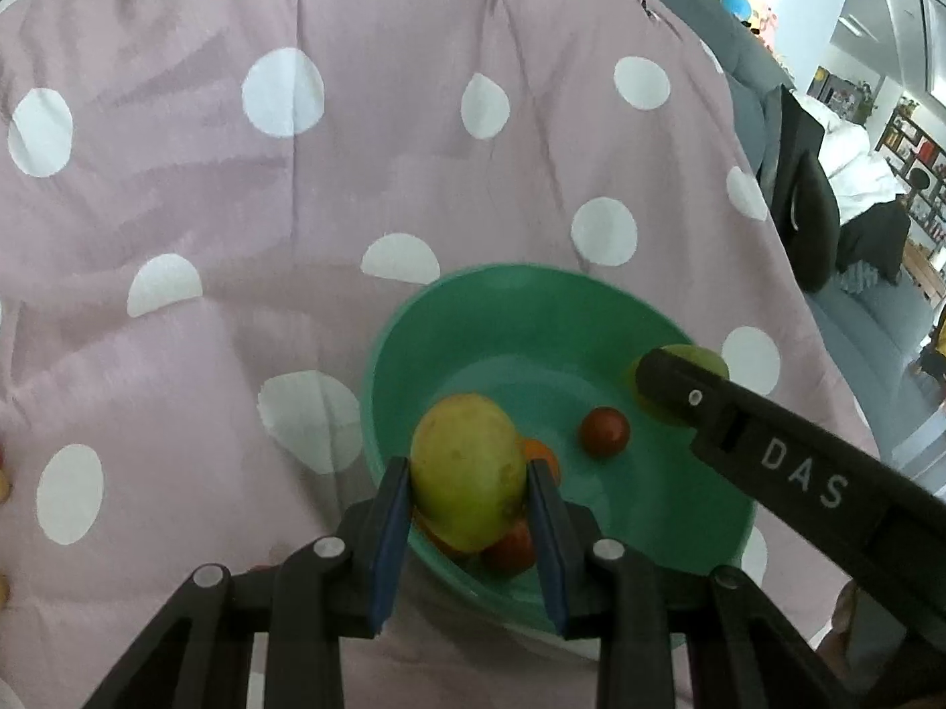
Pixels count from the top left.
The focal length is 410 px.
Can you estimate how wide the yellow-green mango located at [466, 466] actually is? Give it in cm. About 3.2 cm, judging by the image.
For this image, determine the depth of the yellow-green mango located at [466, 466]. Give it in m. It's 0.105 m away.
